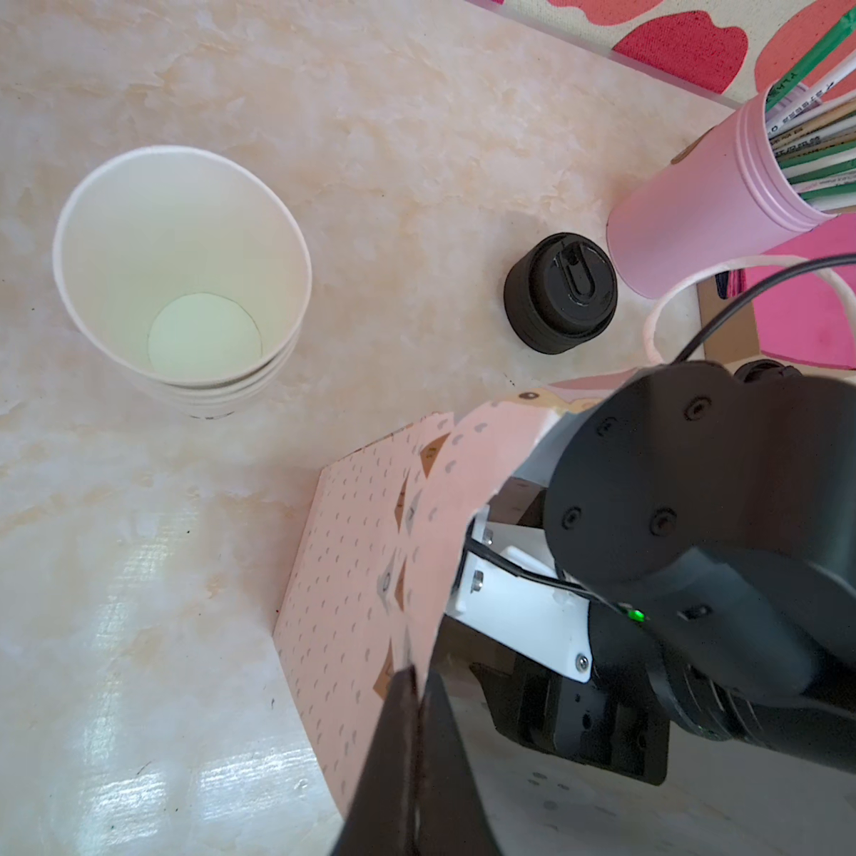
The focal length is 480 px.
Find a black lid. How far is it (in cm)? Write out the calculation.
Location: (561, 280)
Opposite edges: (508, 316), (613, 267)
Span in the image = sqrt((613 - 508)^2 + (316 - 267)^2) = 116 px
Physical span ≈ 9.3 cm
Depth = focal length * physical span / span in the image = 480 * 9.3 / 116 = 38.5 cm
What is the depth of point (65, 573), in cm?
27.9
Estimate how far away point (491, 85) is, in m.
0.46
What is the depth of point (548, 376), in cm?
42.8
